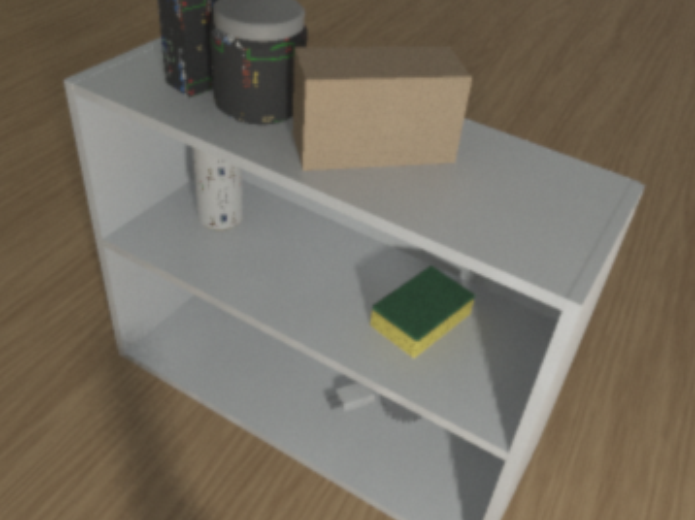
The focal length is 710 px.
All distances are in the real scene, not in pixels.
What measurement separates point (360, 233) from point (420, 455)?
0.279m

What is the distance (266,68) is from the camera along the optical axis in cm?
62.1

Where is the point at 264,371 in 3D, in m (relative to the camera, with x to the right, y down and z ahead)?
(-0.109, 0.147, 0.943)

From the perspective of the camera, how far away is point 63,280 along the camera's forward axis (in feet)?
3.481

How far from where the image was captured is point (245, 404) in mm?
901

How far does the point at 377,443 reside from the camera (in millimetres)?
871

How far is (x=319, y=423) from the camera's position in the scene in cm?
88.7

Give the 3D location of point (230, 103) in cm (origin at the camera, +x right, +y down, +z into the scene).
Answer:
(-10.7, -14.3, 65.0)

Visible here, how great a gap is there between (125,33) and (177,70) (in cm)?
113.8

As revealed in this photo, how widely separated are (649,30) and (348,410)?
1630 millimetres

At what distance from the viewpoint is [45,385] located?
3.011 feet

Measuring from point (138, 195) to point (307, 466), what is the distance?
380 millimetres

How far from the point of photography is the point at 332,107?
0.576 m

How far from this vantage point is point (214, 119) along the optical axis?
665 millimetres

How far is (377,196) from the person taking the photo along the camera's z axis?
59.1 cm

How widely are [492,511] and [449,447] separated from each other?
174mm

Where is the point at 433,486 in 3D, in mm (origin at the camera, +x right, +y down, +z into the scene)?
(101, 265, 832)
